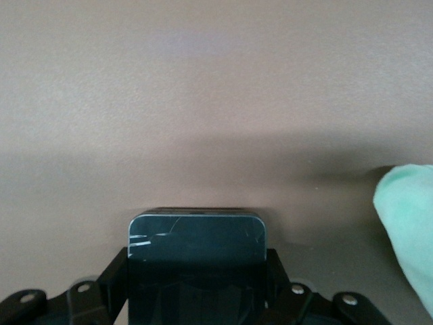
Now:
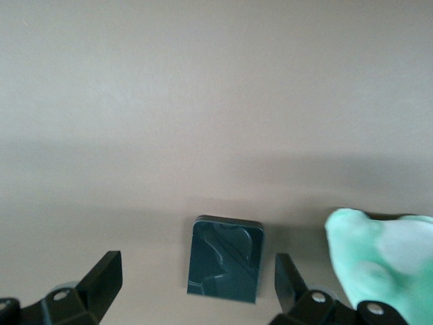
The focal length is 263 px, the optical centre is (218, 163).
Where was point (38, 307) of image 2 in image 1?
on the gripper
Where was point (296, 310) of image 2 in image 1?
on the gripper
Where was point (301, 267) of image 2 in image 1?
[335, 278]
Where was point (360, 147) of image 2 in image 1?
[416, 56]
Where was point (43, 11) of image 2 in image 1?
out of view
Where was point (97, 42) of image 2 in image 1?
out of view
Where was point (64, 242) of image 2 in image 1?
out of view
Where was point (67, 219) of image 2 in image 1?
out of view
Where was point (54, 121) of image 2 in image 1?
out of view
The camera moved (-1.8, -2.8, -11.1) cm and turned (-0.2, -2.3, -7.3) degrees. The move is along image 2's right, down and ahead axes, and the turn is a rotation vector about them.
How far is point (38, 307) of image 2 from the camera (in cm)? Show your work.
Match in image 1: it moves with the camera, so can't triangulate
Depth ≈ 10.3 cm
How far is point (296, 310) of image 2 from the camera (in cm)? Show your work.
Match in image 1: it moves with the camera, so can't triangulate
Depth ≈ 9.7 cm
